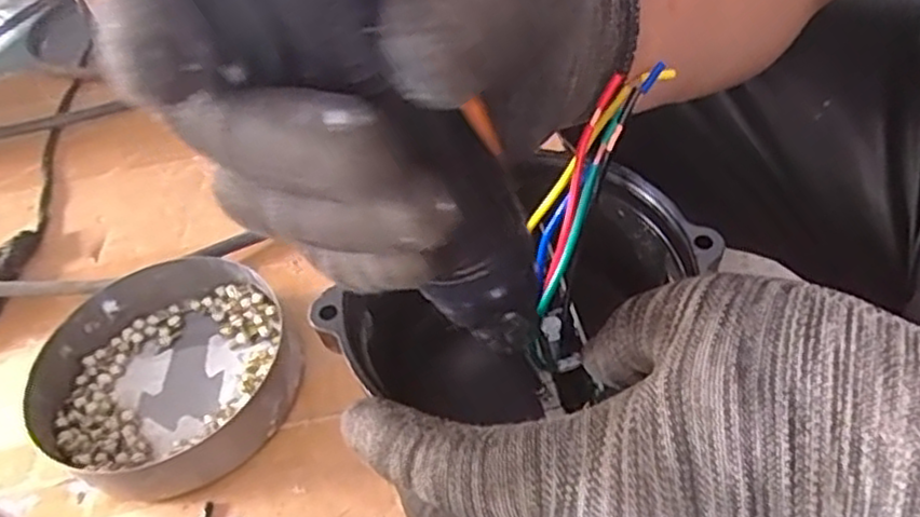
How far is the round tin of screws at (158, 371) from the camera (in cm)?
32.4
